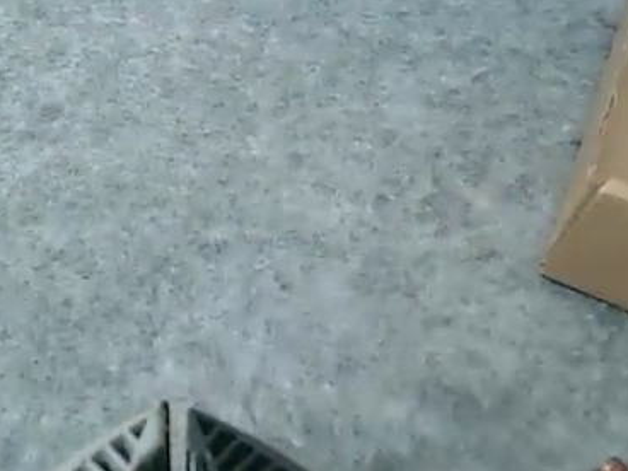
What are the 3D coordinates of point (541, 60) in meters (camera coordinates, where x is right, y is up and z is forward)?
(0.075, 0.057, 0.269)

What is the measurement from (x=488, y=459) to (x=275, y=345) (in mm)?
59

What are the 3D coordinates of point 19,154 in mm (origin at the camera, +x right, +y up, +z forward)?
(-86, 24, 222)

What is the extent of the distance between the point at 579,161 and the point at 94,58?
5.93 inches

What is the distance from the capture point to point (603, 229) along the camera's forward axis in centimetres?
20.4

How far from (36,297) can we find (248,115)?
0.084 m

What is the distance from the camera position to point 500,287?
0.712 ft

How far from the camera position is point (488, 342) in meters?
0.206

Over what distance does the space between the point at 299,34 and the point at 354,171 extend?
5.6 cm

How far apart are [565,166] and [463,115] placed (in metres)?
0.035

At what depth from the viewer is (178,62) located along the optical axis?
245 mm

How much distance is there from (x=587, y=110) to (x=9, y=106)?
18.1 centimetres

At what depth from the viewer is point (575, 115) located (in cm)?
25.8

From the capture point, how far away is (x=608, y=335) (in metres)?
0.212

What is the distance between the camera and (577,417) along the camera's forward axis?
197mm

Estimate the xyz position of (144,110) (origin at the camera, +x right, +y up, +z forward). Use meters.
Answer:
(-0.051, 0.038, 0.234)

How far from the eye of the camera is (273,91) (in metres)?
0.241

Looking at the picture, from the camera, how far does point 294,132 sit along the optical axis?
0.233 m
